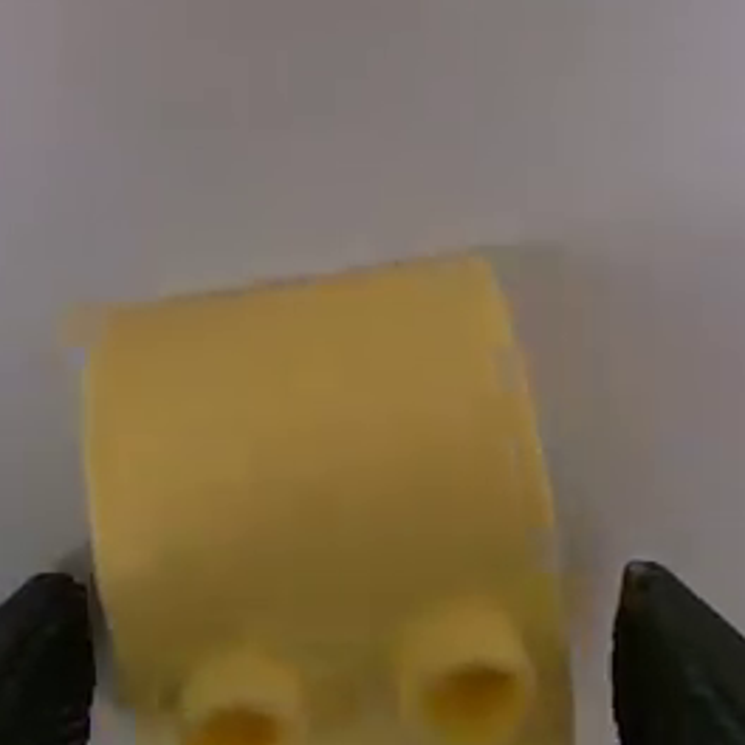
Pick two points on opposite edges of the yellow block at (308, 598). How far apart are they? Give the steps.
True span ≈ 3.2 cm
Edge pixels: (109, 626), (559, 563)
Apparent span = √((559 - 109)² + (626 - 563)²) = 454 px
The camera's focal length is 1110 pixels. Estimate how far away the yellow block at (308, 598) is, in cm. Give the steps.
Distance from the camera = focal length · true span / apparent span = 1110 · 3.2 / 454 = 7.8 cm
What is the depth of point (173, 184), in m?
0.083
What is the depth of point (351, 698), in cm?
7.9
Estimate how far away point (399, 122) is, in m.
0.083
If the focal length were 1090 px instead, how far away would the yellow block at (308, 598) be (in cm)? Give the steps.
Distance from the camera = focal length · true span / apparent span = 1090 · 3.2 / 454 = 7.7 cm
